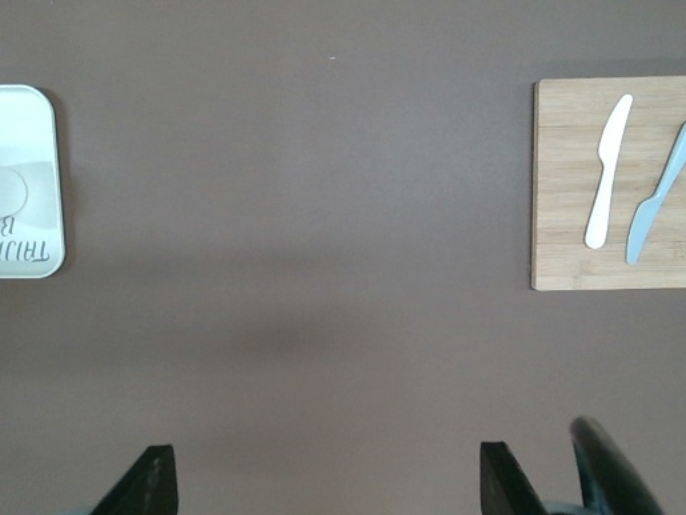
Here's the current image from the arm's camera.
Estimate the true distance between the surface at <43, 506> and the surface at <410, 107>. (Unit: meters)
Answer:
0.673 m.
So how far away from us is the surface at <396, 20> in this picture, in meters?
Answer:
0.573 m.
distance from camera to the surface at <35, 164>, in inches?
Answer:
23.9 in.
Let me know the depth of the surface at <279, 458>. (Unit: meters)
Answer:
0.639 m.
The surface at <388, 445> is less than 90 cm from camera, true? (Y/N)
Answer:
Y.
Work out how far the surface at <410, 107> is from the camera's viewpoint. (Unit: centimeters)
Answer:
58.4 cm.
